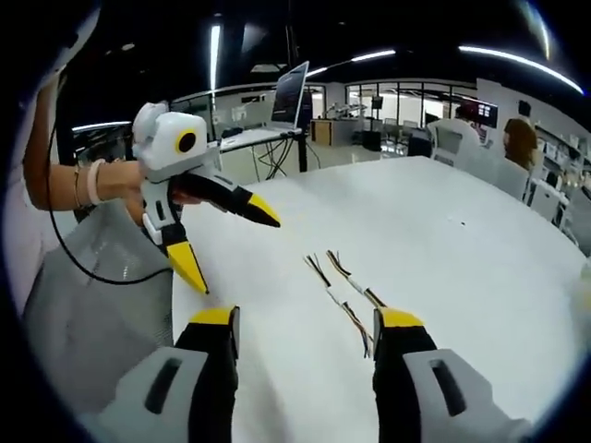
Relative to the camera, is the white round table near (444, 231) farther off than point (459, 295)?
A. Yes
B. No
A

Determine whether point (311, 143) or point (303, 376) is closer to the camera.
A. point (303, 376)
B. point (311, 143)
A

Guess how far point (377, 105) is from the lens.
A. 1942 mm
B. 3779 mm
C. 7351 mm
B

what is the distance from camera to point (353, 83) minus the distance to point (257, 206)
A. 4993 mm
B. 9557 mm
A

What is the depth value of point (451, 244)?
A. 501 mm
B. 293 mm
B

